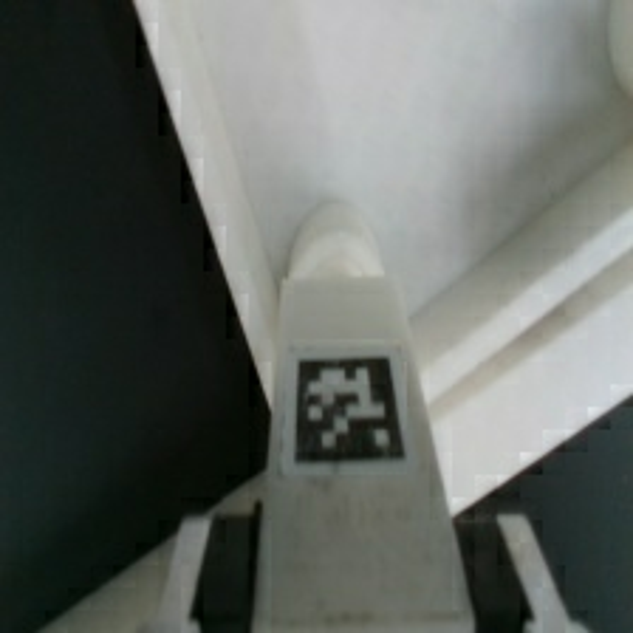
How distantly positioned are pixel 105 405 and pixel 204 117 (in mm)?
83

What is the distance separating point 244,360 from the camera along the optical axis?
6.66 inches

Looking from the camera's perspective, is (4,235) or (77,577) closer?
(4,235)

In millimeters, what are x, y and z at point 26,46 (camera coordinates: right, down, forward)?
(-97, -49, 147)

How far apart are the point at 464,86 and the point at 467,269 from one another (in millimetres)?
36

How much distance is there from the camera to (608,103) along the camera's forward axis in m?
0.151

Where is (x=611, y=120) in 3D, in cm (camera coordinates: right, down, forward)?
(9.9, -3.7, 15.2)

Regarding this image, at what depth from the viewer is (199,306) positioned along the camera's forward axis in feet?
0.541

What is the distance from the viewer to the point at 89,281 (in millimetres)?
162

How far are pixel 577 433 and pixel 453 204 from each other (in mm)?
75

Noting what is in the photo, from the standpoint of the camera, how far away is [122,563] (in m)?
0.184

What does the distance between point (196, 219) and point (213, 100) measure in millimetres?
27

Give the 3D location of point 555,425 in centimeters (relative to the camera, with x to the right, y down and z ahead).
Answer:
(7.4, 2.0, 14.2)

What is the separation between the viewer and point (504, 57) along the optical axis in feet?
0.483

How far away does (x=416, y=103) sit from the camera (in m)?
0.149

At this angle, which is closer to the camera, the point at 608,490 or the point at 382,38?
the point at 382,38

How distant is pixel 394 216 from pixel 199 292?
72mm

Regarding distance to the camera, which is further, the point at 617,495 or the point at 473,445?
the point at 617,495

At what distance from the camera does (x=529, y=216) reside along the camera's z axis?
0.157 m

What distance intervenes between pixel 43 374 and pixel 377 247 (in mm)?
127

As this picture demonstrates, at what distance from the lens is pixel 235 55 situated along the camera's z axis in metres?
0.145
